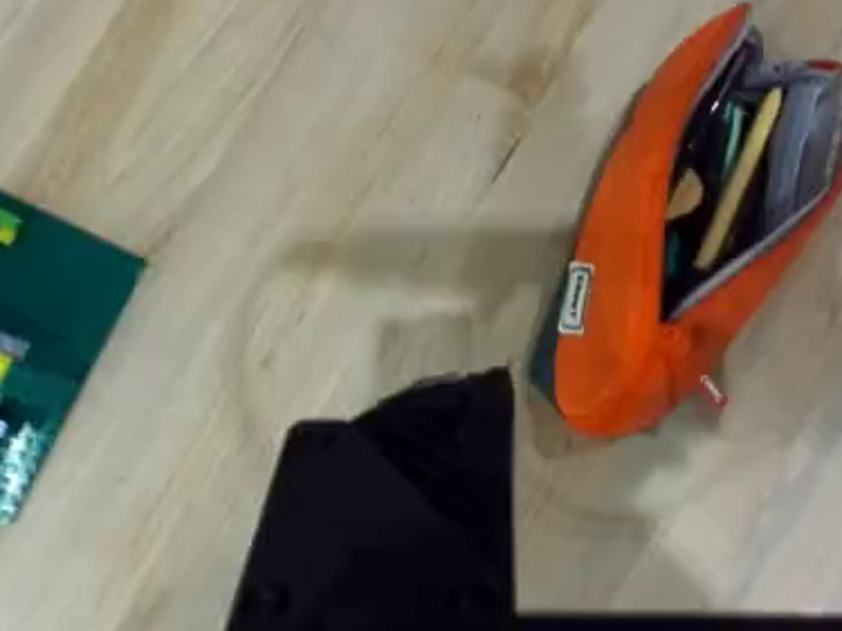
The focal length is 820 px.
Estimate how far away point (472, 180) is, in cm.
46.6
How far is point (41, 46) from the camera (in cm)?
45.4
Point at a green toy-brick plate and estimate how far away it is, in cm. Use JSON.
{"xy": [43, 286], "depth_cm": 44.6}
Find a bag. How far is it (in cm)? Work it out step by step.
Position in the image: (733, 151)
Endpoints: (578, 427), (784, 64)
Size in pixels = sqrt((784 - 578)^2 + (427 - 64)^2) = 417 px
Actual size ≈ 22.4 cm
Distance = focal length * actual size / size in pixels = 820 * 22.4 / 417 = 44.0 cm
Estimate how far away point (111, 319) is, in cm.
45.0
